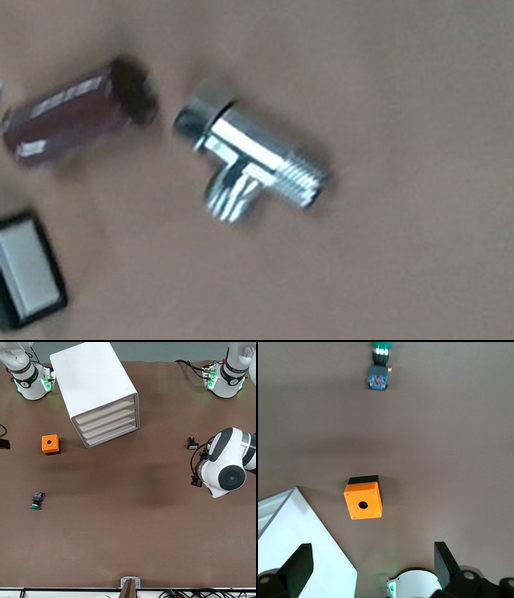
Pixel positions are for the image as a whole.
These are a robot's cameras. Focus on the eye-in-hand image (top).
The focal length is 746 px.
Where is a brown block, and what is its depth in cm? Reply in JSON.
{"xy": [75, 115], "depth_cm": 29.0}
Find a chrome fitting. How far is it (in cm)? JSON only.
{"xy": [253, 151], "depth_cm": 27.0}
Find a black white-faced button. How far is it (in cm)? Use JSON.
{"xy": [17, 270], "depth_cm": 33.3}
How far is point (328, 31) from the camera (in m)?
0.265
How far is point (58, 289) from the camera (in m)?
0.347
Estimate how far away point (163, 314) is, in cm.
32.9
